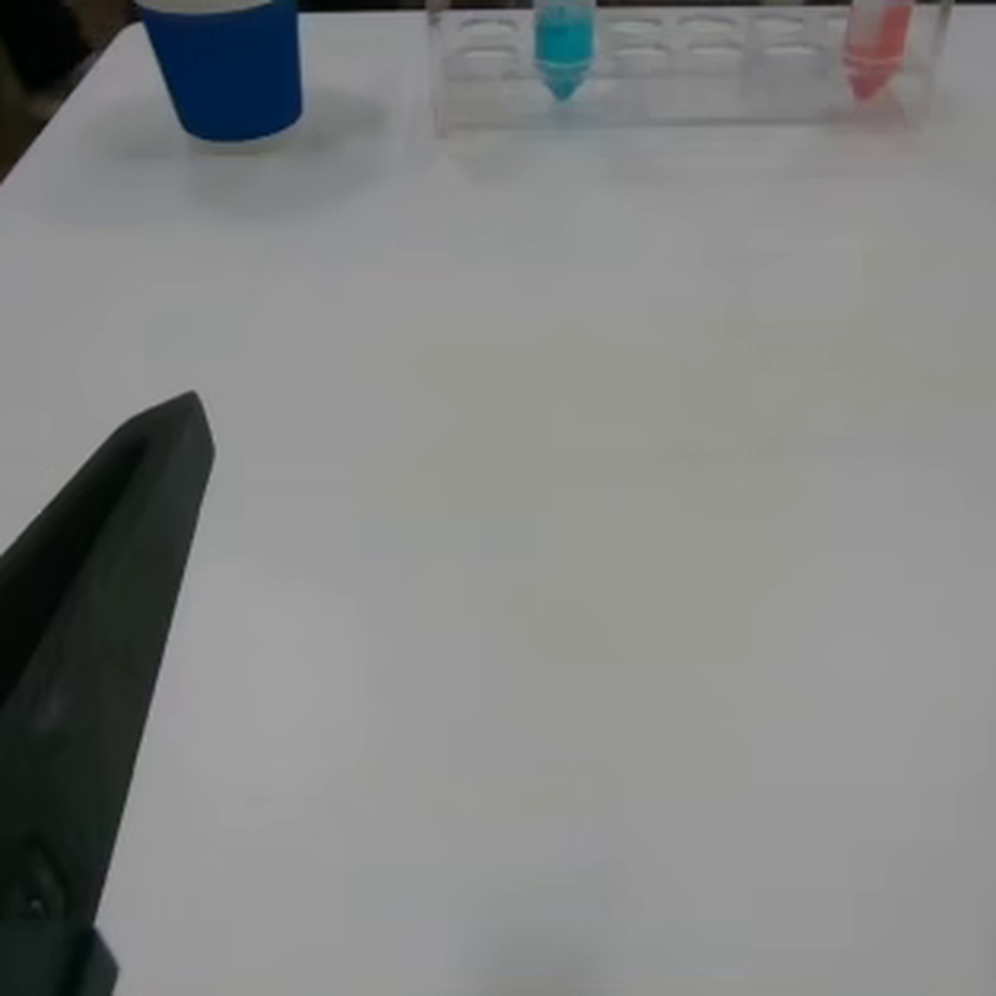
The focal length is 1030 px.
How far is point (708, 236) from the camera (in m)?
0.43
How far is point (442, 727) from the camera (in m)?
0.26
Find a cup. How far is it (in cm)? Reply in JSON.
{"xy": [207, 45], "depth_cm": 43.7}
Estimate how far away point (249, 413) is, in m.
0.35
